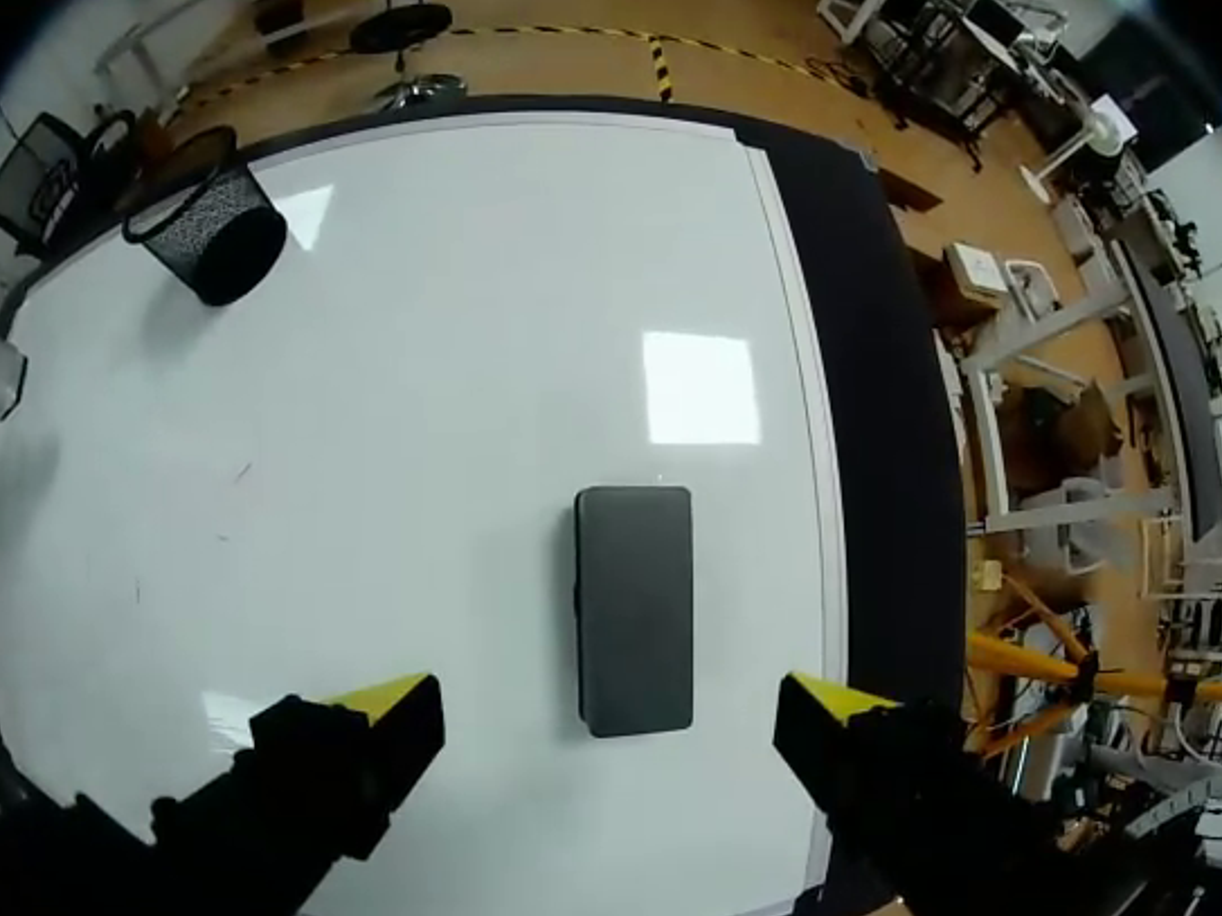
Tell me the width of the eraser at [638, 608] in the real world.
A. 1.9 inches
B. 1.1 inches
A
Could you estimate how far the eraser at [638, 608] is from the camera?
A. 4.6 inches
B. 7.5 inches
B
